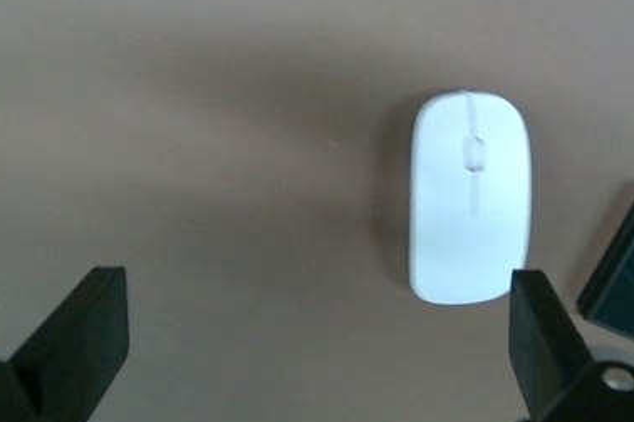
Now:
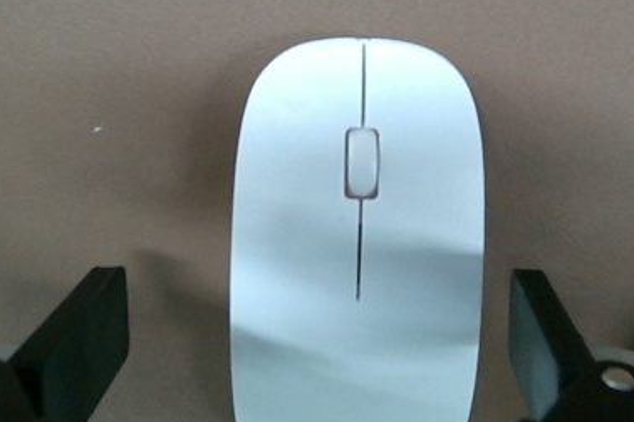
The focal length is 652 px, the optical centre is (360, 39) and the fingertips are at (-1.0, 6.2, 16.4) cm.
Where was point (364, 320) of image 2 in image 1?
[477, 226]
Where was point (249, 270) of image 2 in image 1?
[422, 204]
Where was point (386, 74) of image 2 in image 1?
[483, 111]
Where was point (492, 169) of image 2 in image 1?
[533, 157]
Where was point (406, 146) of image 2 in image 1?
[493, 146]
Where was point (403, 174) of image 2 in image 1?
[492, 158]
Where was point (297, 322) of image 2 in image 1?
[446, 227]
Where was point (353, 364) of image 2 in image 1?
[472, 247]
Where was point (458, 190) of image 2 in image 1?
[518, 166]
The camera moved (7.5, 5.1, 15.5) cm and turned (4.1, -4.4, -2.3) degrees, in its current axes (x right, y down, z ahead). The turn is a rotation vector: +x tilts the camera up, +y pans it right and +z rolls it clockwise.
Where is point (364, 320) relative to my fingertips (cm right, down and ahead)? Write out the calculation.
In image 1: (477, 226)
Lens distortion: small
With the camera's turn undone = (477, 226) rotated by (-4.1, 4.4, 2.3) degrees = (524, 287)
Parallax in x = 524 - 364 = 160 px
Pixels from centre = 524 - 360 = 164 px
Depth = (focal length * move right - pixels from centre * move ahead) / parallax = (652 * 7.5 - 164 * 15.5) / 160 = (4890 - 2542) / 160 = 2348 / 160 = 14.7 cm
Right of the camera = (x - centre x) * depth / focal length = (364 - 360) * 14.7 / 652 = 0.1 cm
Down from the camera = (y - centre y) * depth / focal length = (320 - 39) * 14.7 / 652 = 6.3 cm
Offset = (right, down, depth) - fingertips = (0.1, 6.3, 14.7) - (-1.0, 6.2, 16.4) = (1.1, 0.1, -1.7) cm
If I closed now, would that point be between the fingertips? yes
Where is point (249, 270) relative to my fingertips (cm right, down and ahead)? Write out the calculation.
In image 1: (422, 204)
Lens distortion: small
With the camera's turn undone = (422, 204) rotated by (-4.1, 4.4, 2.3) degrees = (467, 260)
Parallax in x = 467 - 249 = 218 px
Pixels from centre = 467 - 360 = 107 px
Depth = (focal length * move right - pixels from centre * move ahead) / parallax = (652 * 7.5 - 107 * 15.5) / 218 = (4890 - 1658.5) / 218 = 3231.5 / 218 = 14.8 cm
Right of the camera = (x - centre x) * depth / focal length = (249 - 360) * 14.8 / 652 = -2.5 cm
Down from the camera = (y - centre y) * depth / focal length = (270 - 39) * 14.8 / 652 = 5.2 cm
Offset = (right, down, depth) - fingertips = (-2.5, 5.2, 14.8) - (-1.0, 6.2, 16.4) = (-1.5, -1.0, -1.6) cm
If I closed now, would that point be between the fingertips? maybe
